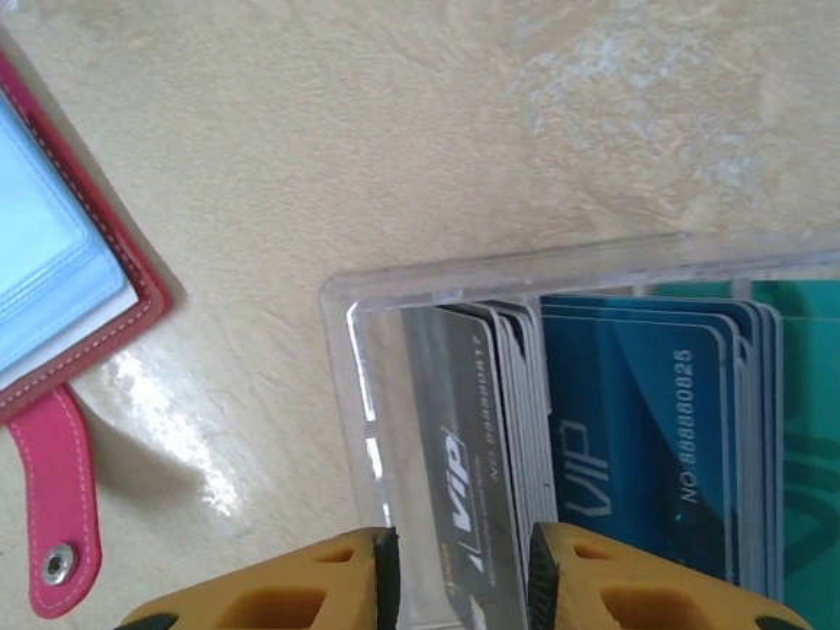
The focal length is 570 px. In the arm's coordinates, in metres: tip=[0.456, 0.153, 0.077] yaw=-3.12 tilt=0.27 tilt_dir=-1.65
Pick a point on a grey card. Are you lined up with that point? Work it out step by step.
Grey card: pixel (472, 420)
Spot straight below the gripper: (462, 493)
Error right in the picture: about 0.002 m
Error up in the picture: about 0.017 m
Picture right, in the arm's axes = (cos(yaw), sin(yaw)) = (cos(-3.12), sin(-3.12)) = (-1.000, -0.022)
Picture up, in the arm's axes = (-sin(yaw), cos(yaw)) = (0.022, -1.000)
Move = error right * picture right + error up * picture up = 0.002 * (-1.000, -0.022) + 0.017 * (0.022, -1.000) = (-0.002, -0.017) m
Target = tip + move = (0.456, 0.153) + (-0.002, -0.017) = (0.454, 0.136) m
Length of the move = sqrt((-0.002)^2 + (-0.017)^2) = 0.017 m
Lined up (within 0.02 m)? 0.017 < 0.02, so yes
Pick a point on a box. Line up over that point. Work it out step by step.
Box: pixel (346, 299)
Spot straight below the gripper: (462, 493)
Error right in the picture: about -0.029 m
Error up in the picture: about 0.034 m
Picture right, in the arm's axes = (cos(yaw), sin(yaw)) = (cos(-3.12), sin(-3.12)) = (-1.000, -0.022)
Picture up, in the arm's axes = (-sin(yaw), cos(yaw)) = (0.022, -1.000)
Move = error right * picture right + error up * picture up = -0.029 * (-1.000, -0.022) + 0.034 * (0.022, -1.000) = (0.030, -0.033) m
Target = tip + move = (0.456, 0.153) + (0.030, -0.033) = (0.486, 0.120) m
Length of the move = sqrt(0.030^2 + (-0.033)^2) = 0.045 m
Lined up before moving (within 0.02 m)? 0.045 >= 0.02, so no
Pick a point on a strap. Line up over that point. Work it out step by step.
Strap: pixel (57, 492)
Spot straight below the gripper: (462, 493)
Error right in the picture: about -0.107 m
Error up in the picture: about -0.016 m
Picture right, in the arm's axes = (cos(yaw), sin(yaw)) = (cos(-3.12), sin(-3.12)) = (-1.000, -0.022)
Picture up, in the arm's axes = (-sin(yaw), cos(yaw)) = (0.022, -1.000)
Move = error right * picture right + error up * picture up = -0.107 * (-1.000, -0.022) + (-0.016) * (0.022, -1.000) = (0.107, 0.018) m
Target = tip + move = (0.456, 0.153) + (0.107, 0.018) = (0.563, 0.171) m
Length of the move = sqrt(0.107^2 + 0.018^2) = 0.109 m
Lined up before moving (within 0.02 m)? 0.109 >= 0.02, so no
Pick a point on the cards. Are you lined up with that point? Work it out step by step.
Cards: pixel (639, 436)
Spot straight below the gripper: (462, 493)
Error right in the picture: about 0.032 m
Error up in the picture: about 0.015 m
Picture right, in the arm's axes = (cos(yaw), sin(yaw)) = (cos(-3.12), sin(-3.12)) = (-1.000, -0.022)
Picture up, in the arm's axes = (-sin(yaw), cos(yaw)) = (0.022, -1.000)
Move = error right * picture right + error up * picture up = 0.032 * (-1.000, -0.022) + 0.015 * (0.022, -1.000) = (-0.032, -0.016) m
Target = tip + move = (0.456, 0.153) + (-0.032, -0.016) = (0.424, 0.137) m
Length of the move = sqrt((-0.032)^2 + (-0.016)^2) = 0.036 m
Lined up (within 0.02 m)? 0.036 >= 0.02, so no
